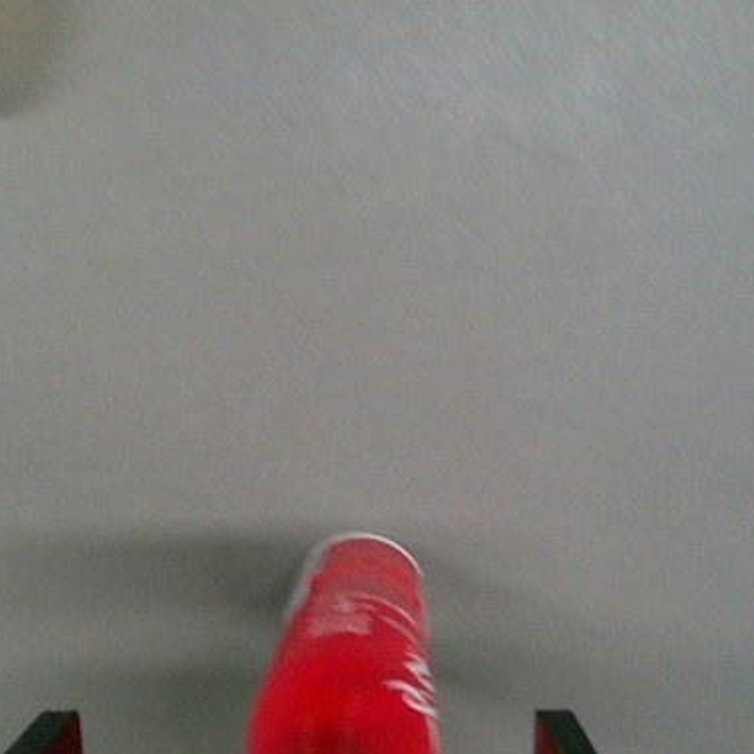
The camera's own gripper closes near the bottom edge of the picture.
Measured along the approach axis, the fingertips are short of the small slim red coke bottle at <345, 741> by 0.9cm.
